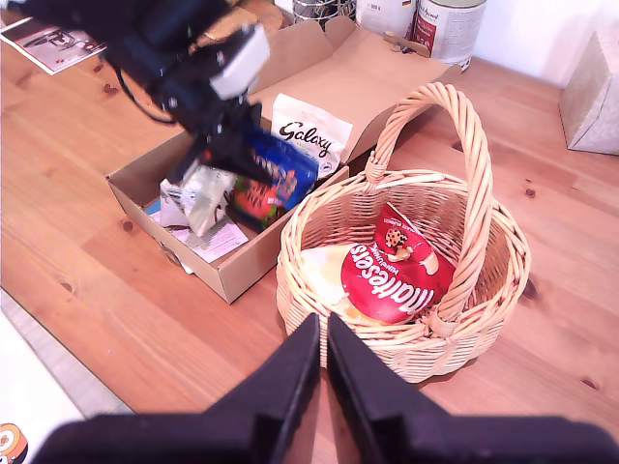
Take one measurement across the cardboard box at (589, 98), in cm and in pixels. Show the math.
Real size ≈ 14.7 cm
Opposite edges: (589, 43), (589, 150)
Size in pixels = 150 - 43 = 107 px
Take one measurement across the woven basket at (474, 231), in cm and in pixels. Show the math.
Real size ≈ 19.2 cm
Opposite edges: (342, 181), (497, 332)
Size in pixels = √((497 - 342)² + (332 - 181)²) = 216 px
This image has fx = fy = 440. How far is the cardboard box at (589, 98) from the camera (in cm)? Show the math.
Depth = focal length · real size / size in pixels = 440 · 14.7 / 107 = 60.4 cm
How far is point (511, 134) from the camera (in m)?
0.65
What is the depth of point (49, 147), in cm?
63.9
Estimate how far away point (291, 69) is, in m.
0.65
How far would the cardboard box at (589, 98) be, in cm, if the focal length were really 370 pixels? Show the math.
Depth = focal length · real size / size in pixels = 370 · 14.7 / 107 = 50.8 cm
